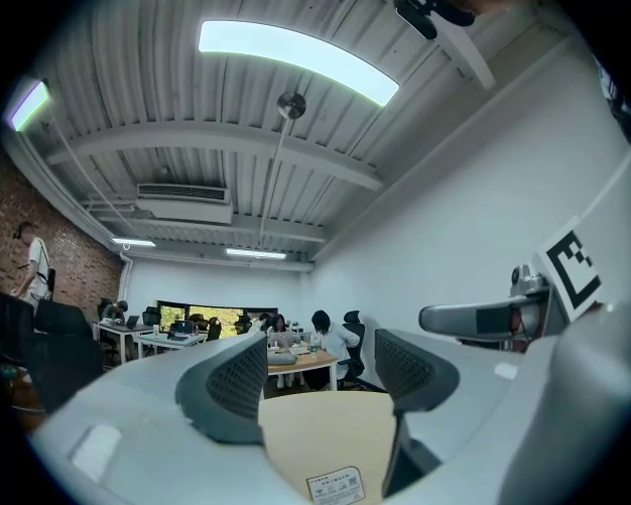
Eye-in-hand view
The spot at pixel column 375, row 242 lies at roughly 6 feet from the camera.
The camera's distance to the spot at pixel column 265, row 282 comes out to 13 feet.
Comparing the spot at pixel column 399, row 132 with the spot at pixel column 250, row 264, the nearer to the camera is the spot at pixel column 399, row 132.
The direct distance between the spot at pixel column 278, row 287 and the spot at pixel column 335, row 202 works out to 9 feet.
